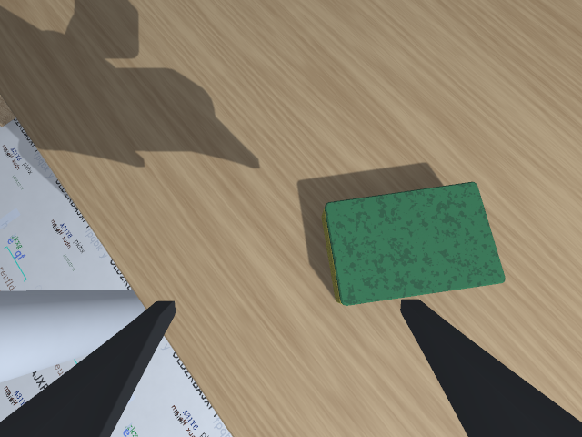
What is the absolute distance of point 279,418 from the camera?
217mm

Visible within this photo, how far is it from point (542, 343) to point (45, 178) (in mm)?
1375

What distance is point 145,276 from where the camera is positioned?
243 millimetres

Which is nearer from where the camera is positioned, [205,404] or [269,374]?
[269,374]

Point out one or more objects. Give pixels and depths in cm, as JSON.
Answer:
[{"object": "sponge", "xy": [409, 244], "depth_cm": 20.7}]

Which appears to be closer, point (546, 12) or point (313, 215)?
point (313, 215)

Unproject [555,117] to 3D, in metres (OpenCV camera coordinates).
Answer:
(0.237, -0.090, 0.265)

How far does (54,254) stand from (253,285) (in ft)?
3.54

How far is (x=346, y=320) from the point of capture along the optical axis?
0.23m

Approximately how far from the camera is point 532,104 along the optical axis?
26.9 cm

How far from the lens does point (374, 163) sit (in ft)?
0.85

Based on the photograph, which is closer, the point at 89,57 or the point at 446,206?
the point at 446,206

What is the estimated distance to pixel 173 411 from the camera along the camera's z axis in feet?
2.88

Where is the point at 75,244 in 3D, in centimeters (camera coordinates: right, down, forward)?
(-72.8, 8.8, 100.1)

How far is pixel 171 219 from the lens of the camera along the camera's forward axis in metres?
0.25

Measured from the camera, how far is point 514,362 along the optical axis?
8.71 inches

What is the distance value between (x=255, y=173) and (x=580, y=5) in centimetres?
36.2

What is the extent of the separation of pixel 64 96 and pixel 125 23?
0.319ft
